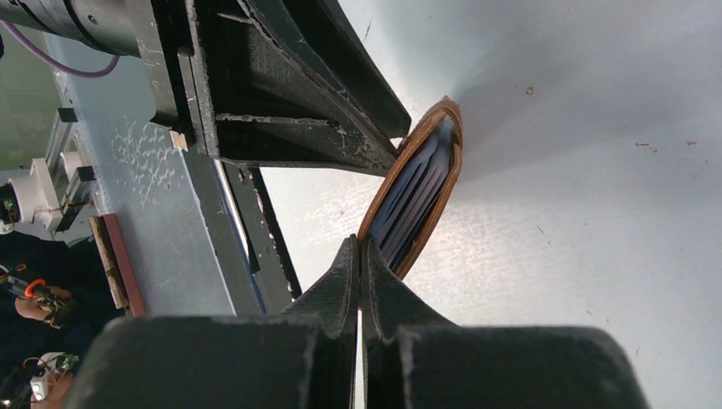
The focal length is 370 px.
**Question:** How far is point x=375, y=60 away from point x=556, y=245? Use cm. Answer in a sentence.
**Answer:** It's about 16.1 centimetres.

**Question:** What distance is point x=159, y=166 from the camera at? Use cm. Tell me briefly.
**Answer:** About 49.6 centimetres from the camera.

**Question:** In this picture, how far from the camera is point x=108, y=82? Use cm. Answer in a sentence.
**Answer:** I'd estimate 56.6 centimetres.

**Question:** Could you estimate how far point x=484, y=255 is from the camera? Use cm. Tell me briefly.
**Answer:** About 22.3 centimetres from the camera.

**Question:** Say which is more distant from the camera: point x=310, y=179 or point x=117, y=128. Answer in a sentence.
**Answer:** That's point x=117, y=128.

**Question:** Please compute the straight-line distance between point x=310, y=179 and point x=484, y=255. Use cm. Tell me briefly.
**Answer:** Estimated: 15.8 centimetres.

**Question:** Let me know the depth of point x=375, y=60. Use cm. Answer in a sentence.
**Answer:** Its depth is about 24.7 centimetres.

